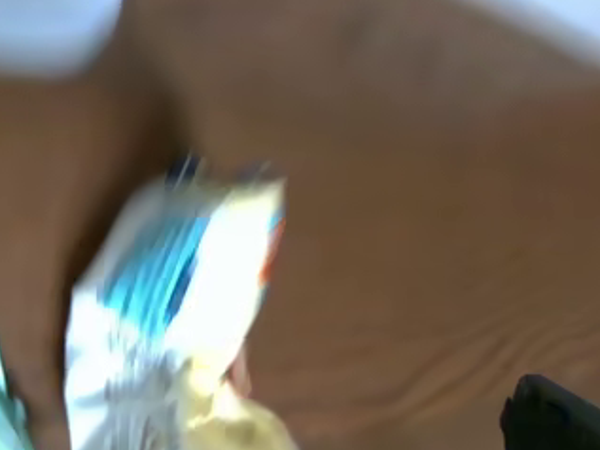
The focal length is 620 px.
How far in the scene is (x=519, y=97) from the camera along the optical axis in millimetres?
586

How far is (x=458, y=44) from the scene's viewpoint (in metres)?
0.52

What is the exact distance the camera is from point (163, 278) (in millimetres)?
231

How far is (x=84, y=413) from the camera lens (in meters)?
0.26

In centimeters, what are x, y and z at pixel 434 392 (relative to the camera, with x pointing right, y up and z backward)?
(9.5, -12.0, -46.2)

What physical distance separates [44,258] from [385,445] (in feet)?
0.87

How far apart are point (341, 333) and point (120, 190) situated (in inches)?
6.96

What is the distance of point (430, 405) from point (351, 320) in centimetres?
10.5

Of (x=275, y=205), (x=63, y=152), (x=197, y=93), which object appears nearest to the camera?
(x=275, y=205)

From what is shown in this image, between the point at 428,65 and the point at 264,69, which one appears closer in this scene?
the point at 264,69

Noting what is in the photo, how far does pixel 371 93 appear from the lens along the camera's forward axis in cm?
43.7

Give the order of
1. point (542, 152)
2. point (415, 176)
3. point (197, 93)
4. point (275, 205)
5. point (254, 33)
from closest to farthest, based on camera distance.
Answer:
point (275, 205) → point (197, 93) → point (254, 33) → point (415, 176) → point (542, 152)

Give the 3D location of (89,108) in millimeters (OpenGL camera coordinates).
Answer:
(-101, 56, -285)

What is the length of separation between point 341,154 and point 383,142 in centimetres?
4.6

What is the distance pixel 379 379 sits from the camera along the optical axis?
42.1 centimetres

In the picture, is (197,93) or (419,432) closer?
(197,93)

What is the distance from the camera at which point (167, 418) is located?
0.784ft

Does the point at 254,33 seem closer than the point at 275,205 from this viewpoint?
No

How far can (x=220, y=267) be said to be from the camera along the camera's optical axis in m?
0.23

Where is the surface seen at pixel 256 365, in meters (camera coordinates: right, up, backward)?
(-0.025, -0.079, -0.348)

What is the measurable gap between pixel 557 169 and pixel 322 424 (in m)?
0.39

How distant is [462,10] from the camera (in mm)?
528
